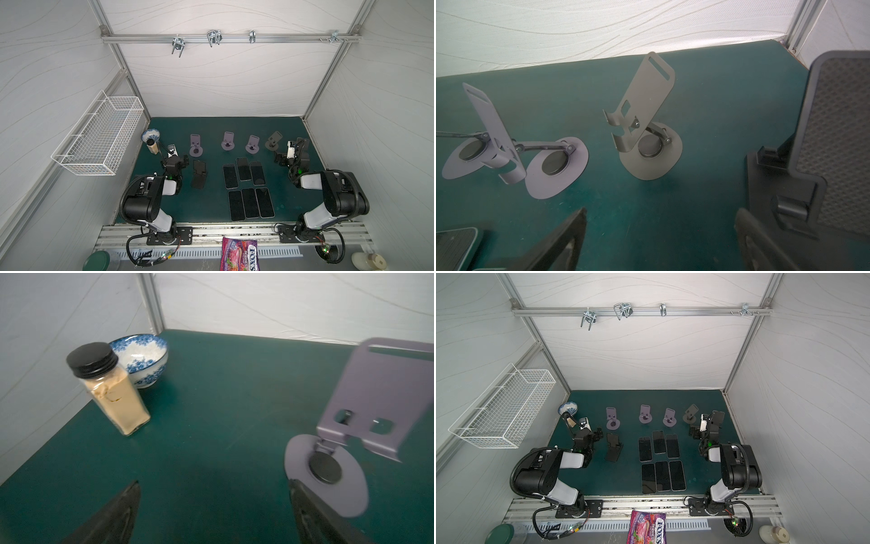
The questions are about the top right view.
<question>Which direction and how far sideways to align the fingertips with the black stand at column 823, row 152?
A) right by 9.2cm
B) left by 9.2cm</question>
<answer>A</answer>
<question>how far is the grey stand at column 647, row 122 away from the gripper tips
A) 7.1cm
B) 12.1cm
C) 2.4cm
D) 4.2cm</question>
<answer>A</answer>
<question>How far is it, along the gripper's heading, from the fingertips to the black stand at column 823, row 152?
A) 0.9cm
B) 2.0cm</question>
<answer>A</answer>
